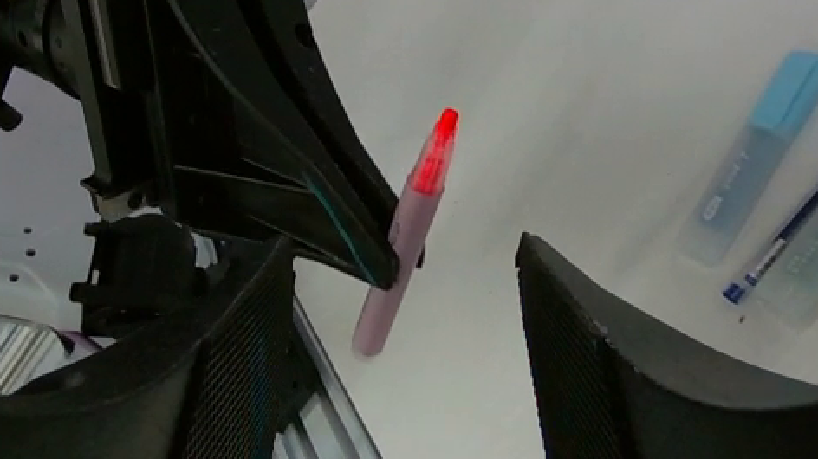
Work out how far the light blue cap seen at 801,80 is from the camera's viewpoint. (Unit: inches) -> The camera is 12.8 in from the light blue cap seen at 801,80.
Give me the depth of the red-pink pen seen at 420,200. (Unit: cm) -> Looks like 18.9 cm.
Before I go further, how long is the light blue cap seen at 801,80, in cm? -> Maybe 4.3 cm.
